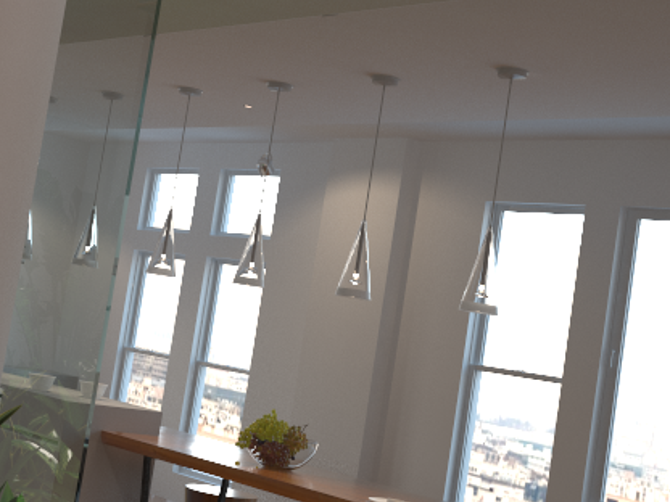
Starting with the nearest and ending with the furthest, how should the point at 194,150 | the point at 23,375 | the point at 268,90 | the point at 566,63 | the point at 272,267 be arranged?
the point at 23,375 < the point at 566,63 < the point at 268,90 < the point at 272,267 < the point at 194,150

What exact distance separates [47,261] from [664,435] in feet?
15.9

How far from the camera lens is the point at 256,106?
7.72 metres

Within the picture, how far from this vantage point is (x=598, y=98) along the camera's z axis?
619 centimetres

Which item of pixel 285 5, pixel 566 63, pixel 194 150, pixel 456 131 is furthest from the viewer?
pixel 194 150

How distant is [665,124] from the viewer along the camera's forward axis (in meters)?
7.54

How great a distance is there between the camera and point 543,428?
8358mm

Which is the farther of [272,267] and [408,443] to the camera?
[272,267]

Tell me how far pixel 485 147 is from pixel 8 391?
5530 mm

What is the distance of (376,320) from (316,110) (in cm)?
205

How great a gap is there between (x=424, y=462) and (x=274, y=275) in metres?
1.95

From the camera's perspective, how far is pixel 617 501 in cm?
794

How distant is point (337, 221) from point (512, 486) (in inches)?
85.2

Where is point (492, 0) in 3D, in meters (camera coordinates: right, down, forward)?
(0.52, -0.83, 4.80)

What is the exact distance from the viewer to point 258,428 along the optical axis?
669 centimetres

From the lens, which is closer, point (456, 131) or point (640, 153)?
point (640, 153)

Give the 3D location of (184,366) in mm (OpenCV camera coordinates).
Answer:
(-1134, 867, 10742)

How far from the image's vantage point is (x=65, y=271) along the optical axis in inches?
144

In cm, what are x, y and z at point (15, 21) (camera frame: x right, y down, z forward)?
(-55, -40, 241)

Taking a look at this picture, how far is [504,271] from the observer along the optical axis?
8.79 metres

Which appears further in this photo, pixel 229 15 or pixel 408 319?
pixel 408 319

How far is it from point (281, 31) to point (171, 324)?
5706 mm

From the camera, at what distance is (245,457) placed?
279 inches
